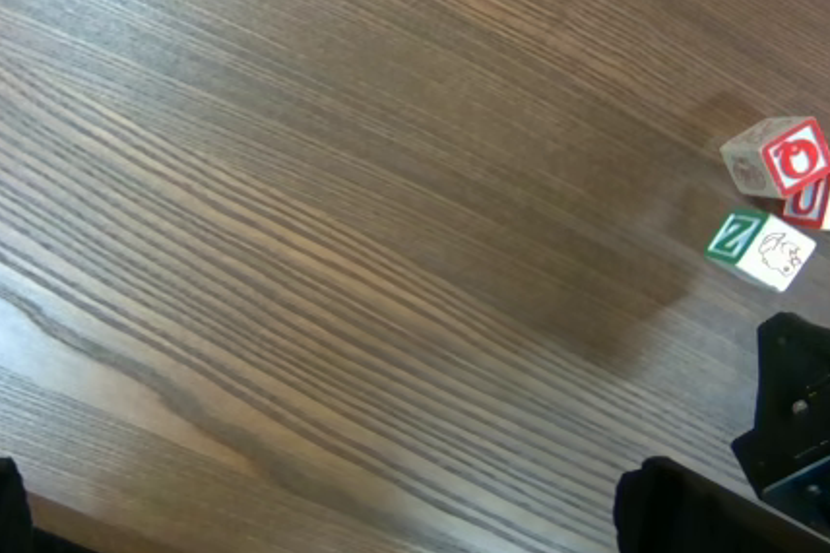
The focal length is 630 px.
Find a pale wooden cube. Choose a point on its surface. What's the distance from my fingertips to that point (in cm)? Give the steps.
Where the fingertips would meet: pixel (327, 491), depth: about 9.5 cm
Pale wooden cube: pixel (755, 247), depth: about 30.9 cm
Forward = object depth - fingertip depth = 30.9 - 9.5 = 21.4 cm
Right of the fingertips: about 20.9 cm
Down from the fingertips: about -4.4 cm
Straight-line distance = sqrt(forward^2 + right^2 + down^2) = sqrt(21.4^2 + 20.9^2 + (-4.4)^2) = 30.2 cm
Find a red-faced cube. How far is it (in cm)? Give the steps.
Location: (778, 158)
Opposite edges: (760, 121), (795, 192)
Size in pixels = sqrt((795 - 760)^2 + (192 - 121)^2) = 79 px
True size: about 4.0 cm
Distance = focal length * true size / size in pixels = 630 * 4.0 / 79 = 31.9 cm
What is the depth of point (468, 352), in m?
0.35
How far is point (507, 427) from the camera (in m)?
0.36
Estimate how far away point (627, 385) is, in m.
0.35
